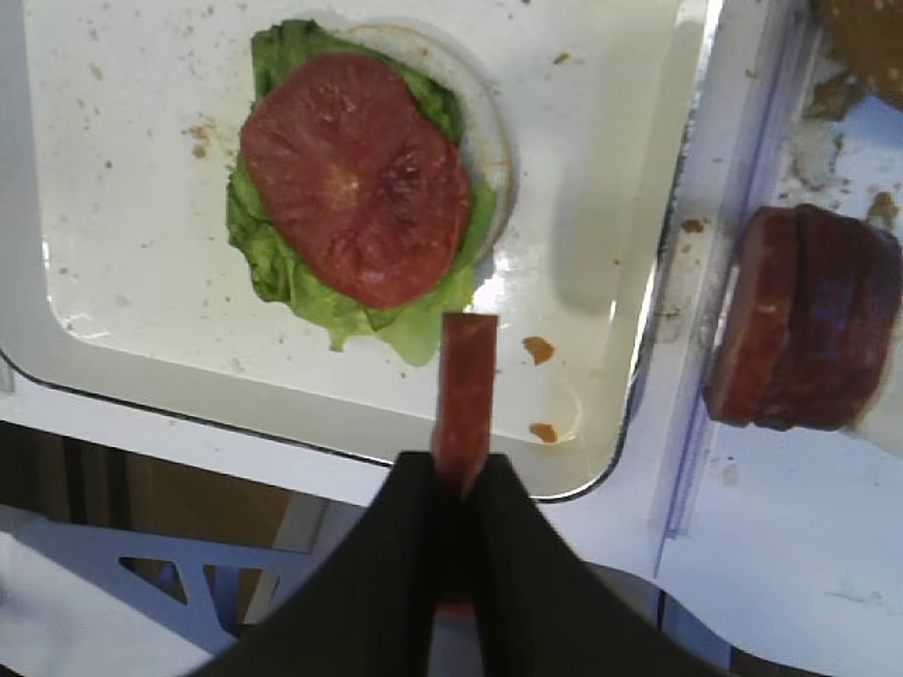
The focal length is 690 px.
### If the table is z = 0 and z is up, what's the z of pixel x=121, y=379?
1.8 cm

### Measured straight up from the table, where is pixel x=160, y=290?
0.0 cm

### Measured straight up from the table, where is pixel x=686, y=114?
2.1 cm

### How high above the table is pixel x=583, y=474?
2.1 cm

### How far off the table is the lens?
24.0 cm

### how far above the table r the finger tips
14.0 cm

